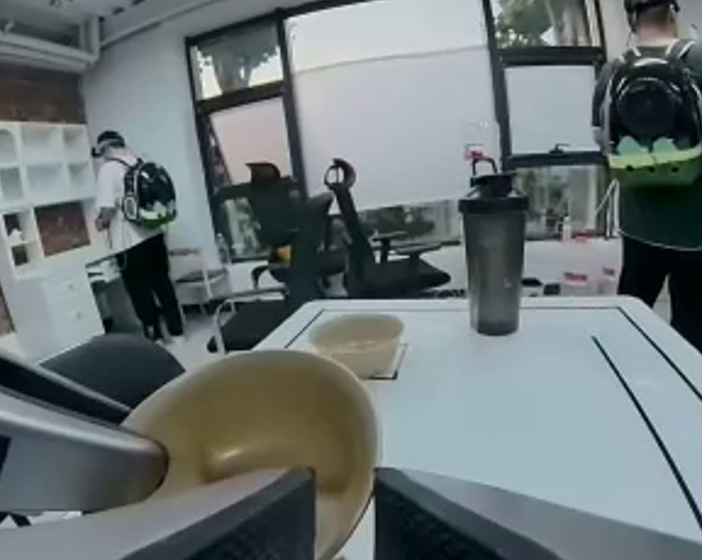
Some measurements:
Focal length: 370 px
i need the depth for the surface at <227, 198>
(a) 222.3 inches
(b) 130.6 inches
b
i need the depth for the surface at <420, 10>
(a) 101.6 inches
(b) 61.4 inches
a
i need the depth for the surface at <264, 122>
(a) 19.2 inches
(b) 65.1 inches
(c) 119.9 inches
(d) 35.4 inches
c
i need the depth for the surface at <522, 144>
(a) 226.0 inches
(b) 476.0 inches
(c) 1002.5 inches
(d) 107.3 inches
d
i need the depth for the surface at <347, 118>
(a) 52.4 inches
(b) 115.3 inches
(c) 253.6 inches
b
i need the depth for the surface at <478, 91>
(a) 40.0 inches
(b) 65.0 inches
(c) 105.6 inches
c
